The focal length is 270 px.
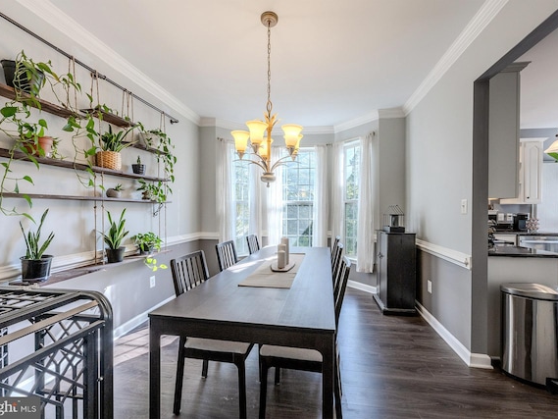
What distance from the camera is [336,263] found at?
7.61 feet

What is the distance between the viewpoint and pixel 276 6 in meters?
1.89

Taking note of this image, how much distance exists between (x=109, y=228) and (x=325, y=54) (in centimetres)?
258

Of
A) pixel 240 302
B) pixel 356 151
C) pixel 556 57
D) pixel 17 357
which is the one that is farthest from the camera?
pixel 356 151

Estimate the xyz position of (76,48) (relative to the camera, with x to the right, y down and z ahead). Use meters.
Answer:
(-1.64, -1.30, 2.23)

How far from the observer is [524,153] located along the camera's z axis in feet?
14.7

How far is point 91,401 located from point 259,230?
394 centimetres

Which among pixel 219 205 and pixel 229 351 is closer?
pixel 229 351

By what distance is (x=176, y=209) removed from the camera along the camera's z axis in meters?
3.68

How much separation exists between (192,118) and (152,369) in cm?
352

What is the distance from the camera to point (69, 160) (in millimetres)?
2180

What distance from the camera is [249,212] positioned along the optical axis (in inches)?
181

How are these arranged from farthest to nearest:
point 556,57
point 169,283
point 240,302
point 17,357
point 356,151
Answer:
1. point 356,151
2. point 169,283
3. point 556,57
4. point 17,357
5. point 240,302

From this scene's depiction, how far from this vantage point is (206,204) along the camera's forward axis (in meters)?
4.34

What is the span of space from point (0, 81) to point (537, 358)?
4.09m

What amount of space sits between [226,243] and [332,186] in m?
2.33

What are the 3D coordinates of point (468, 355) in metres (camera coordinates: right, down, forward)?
(1.55, 1.20, 2.17)

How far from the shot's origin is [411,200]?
359cm

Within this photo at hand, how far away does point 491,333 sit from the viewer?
2.16 m

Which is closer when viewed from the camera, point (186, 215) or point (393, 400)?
point (393, 400)

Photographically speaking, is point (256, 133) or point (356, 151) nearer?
point (256, 133)

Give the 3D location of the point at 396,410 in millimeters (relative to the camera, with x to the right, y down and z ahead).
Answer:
(753, 1283, 1700)

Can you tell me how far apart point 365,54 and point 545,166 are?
4572 mm
